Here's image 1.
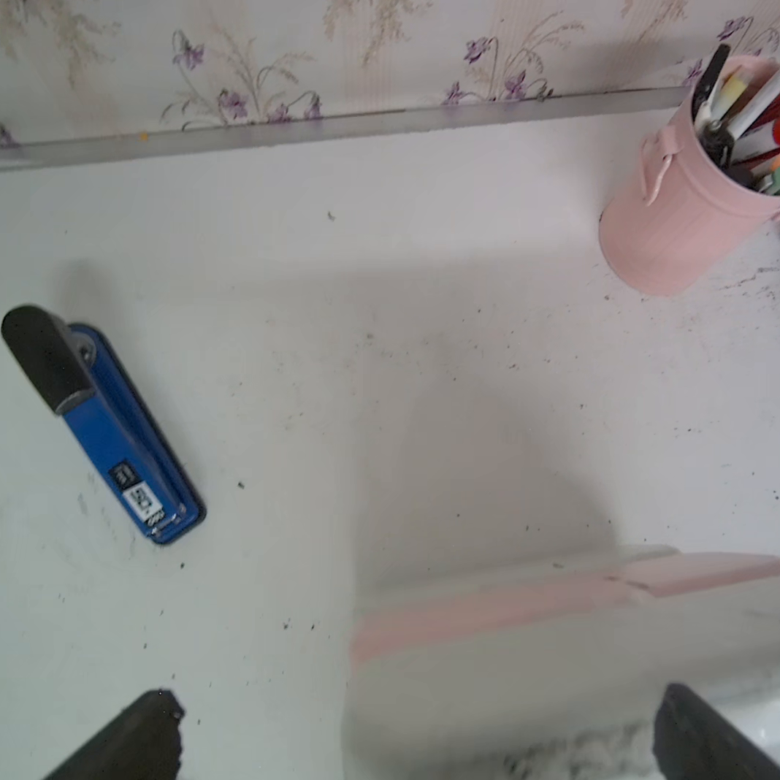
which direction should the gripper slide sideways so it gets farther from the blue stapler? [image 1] Right
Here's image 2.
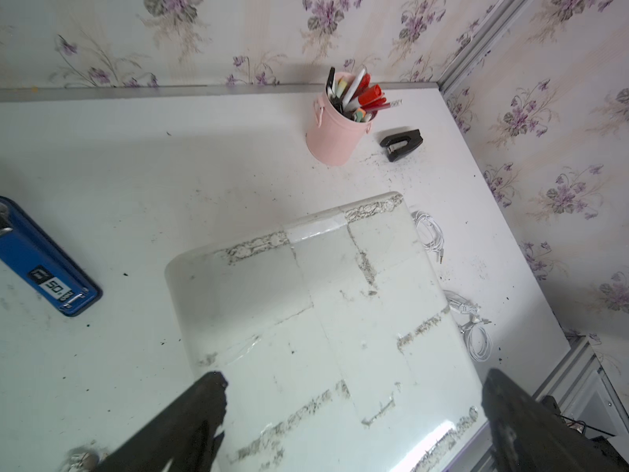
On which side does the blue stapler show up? Left
